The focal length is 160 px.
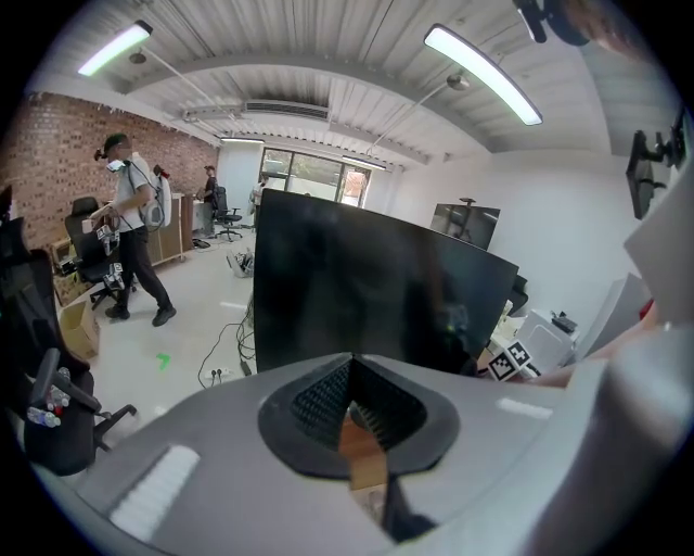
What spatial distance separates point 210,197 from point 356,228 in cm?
436.3

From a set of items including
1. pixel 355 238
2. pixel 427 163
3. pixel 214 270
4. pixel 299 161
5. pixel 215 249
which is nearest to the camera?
pixel 355 238

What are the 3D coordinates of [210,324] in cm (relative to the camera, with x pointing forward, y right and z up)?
(120.2, -125.8, -45.0)

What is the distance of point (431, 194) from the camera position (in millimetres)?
3131

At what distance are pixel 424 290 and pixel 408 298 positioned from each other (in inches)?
1.34

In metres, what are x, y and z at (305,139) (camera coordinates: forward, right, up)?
(3.691, -1.205, 3.740)

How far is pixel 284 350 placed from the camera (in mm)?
241

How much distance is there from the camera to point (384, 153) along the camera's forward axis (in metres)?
3.678

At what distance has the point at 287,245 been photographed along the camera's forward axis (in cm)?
20.1

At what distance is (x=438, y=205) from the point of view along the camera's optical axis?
2392 mm

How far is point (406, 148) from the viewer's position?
9.847ft

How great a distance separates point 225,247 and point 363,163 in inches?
144.84

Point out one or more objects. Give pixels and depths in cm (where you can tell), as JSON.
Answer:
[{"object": "person", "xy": [130, 239]}, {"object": "monitor", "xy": [369, 288], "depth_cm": 24.4}]

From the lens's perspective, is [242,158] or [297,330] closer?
[297,330]

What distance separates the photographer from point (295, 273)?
213 mm

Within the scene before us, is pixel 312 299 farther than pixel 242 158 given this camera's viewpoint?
No

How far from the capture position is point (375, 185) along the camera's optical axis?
4697 millimetres

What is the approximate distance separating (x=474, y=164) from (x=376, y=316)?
10.966ft
